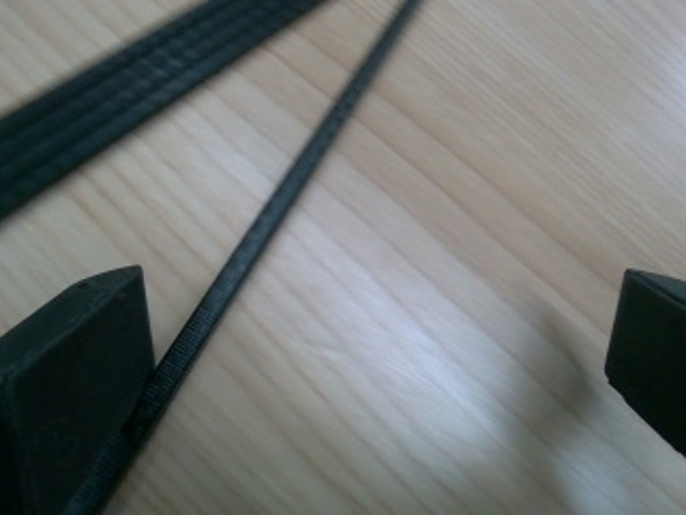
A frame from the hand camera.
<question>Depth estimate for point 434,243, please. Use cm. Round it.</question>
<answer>11cm.</answer>
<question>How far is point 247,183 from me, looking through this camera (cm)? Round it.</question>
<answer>11cm.</answer>
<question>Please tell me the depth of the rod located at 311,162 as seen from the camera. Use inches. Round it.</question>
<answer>5in.</answer>
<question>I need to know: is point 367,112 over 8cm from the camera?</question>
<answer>Yep.</answer>
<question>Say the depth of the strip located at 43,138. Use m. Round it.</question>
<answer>0.11m.</answer>
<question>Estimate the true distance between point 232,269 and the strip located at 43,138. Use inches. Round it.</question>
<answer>2in.</answer>
